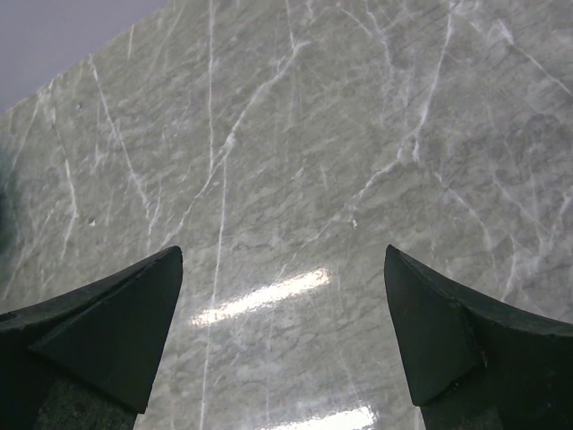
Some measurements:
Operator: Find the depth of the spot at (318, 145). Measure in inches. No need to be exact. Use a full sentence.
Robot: The distance between the lens and the spot at (318, 145) is 15 inches.
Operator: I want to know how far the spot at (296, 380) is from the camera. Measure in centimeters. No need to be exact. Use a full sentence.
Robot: Along the camera's viewing axis, the spot at (296, 380) is 34 centimeters out.
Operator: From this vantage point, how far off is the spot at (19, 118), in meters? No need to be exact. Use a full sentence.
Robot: The range from the camera to the spot at (19, 118) is 0.60 meters.
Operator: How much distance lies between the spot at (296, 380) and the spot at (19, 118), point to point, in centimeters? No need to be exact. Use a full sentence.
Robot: The straight-line distance between the spot at (296, 380) and the spot at (19, 118) is 63 centimeters.
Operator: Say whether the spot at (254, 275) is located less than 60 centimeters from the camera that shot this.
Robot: Yes.
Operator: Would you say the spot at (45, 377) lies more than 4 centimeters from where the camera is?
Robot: Yes.
